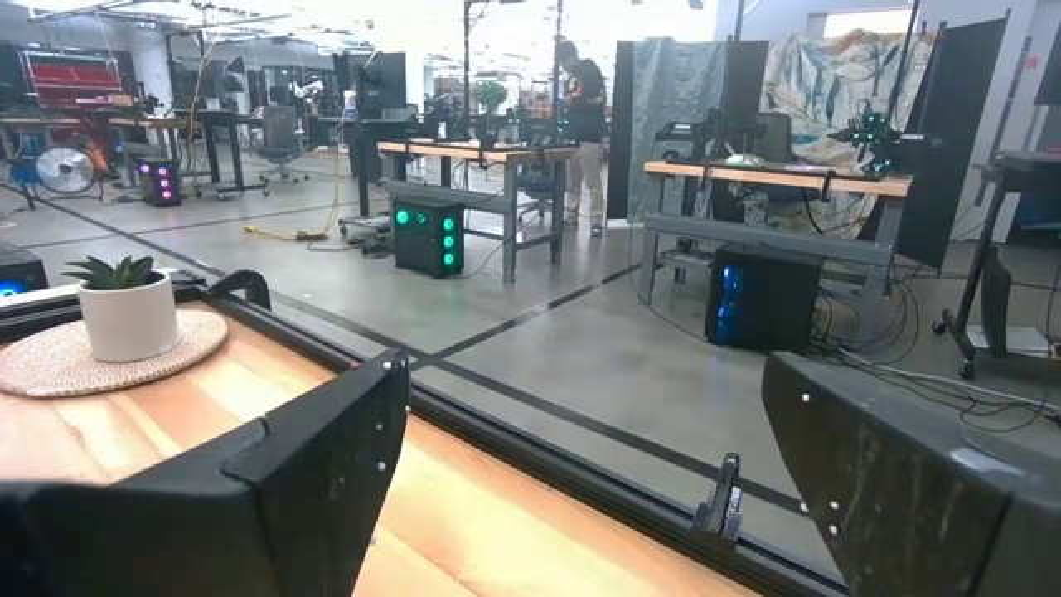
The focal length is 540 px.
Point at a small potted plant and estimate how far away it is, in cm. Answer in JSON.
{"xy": [123, 291], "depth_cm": 50.4}
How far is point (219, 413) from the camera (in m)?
0.450
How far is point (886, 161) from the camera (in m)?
1.956
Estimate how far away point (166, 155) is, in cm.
408.8
